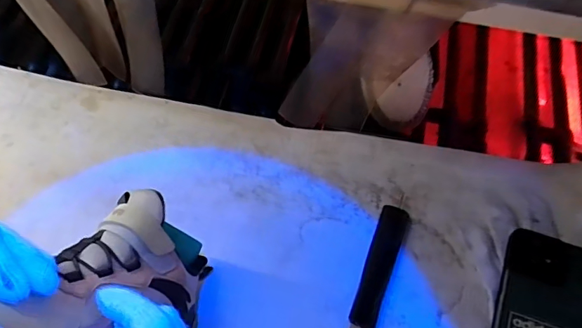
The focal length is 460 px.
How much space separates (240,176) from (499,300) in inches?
11.44

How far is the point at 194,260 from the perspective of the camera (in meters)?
0.44

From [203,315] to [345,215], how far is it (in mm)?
186

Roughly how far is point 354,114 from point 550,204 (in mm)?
234

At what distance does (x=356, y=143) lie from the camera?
0.56m

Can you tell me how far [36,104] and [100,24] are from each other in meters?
0.15

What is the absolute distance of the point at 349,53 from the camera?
46.2 centimetres

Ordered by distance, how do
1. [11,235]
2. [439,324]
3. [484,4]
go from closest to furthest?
[11,235] < [484,4] < [439,324]

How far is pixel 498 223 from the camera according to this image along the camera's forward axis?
511 mm

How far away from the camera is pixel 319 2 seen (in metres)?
0.41

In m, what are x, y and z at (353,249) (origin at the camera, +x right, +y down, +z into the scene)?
(0.064, 0.090, 0.491)

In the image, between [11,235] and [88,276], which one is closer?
[11,235]

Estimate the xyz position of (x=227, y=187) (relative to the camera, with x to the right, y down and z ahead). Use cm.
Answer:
(-7.2, 2.7, 51.8)

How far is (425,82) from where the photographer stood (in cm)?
60.0

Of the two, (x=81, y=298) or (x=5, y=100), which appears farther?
(x=5, y=100)

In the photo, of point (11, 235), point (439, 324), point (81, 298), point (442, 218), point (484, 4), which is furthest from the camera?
point (442, 218)

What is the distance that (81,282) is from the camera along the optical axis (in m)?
0.31

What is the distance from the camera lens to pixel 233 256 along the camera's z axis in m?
0.48

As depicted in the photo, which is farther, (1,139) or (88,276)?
(1,139)

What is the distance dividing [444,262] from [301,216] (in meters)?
0.15

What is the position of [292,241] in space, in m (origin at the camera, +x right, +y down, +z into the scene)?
(0.001, 0.083, 0.492)

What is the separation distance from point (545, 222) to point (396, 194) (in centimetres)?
15.5

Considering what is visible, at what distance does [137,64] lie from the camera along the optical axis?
1.804 ft
